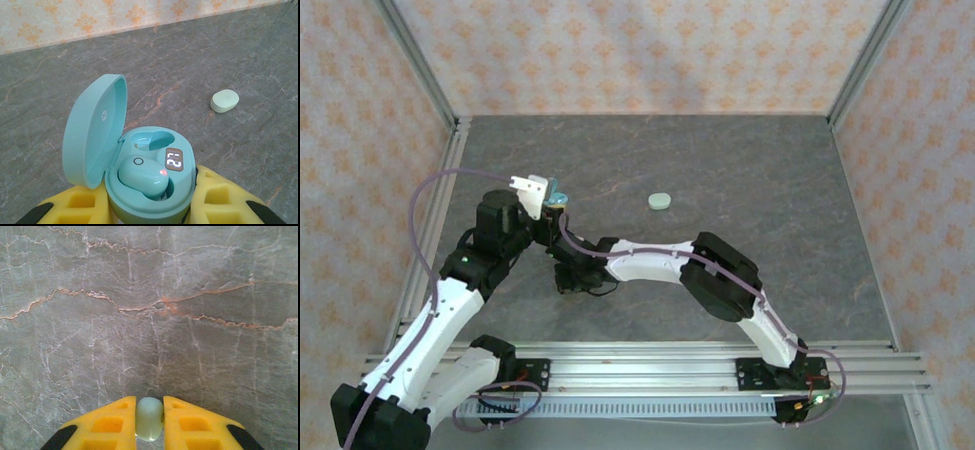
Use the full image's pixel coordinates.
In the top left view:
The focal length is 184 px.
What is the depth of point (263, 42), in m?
0.529
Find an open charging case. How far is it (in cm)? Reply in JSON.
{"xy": [95, 133], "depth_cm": 8.4}
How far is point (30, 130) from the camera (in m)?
0.346
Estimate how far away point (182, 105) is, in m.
0.391
